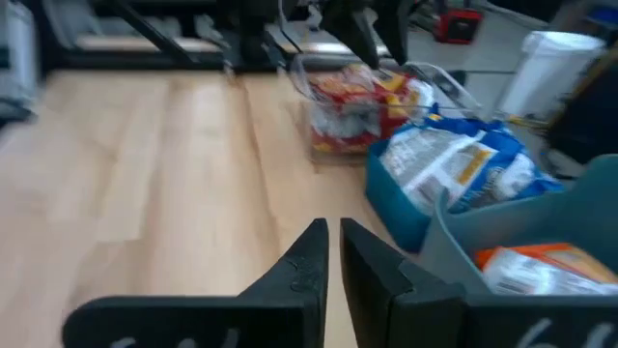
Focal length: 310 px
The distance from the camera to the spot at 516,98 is 2463 mm.
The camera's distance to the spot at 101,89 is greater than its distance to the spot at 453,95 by 78 mm.
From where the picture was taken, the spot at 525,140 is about 2241 mm away.
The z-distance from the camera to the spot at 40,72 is 527 mm.
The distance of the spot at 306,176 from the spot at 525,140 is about 2425 mm.
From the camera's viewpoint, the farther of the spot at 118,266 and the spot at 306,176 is the spot at 306,176.
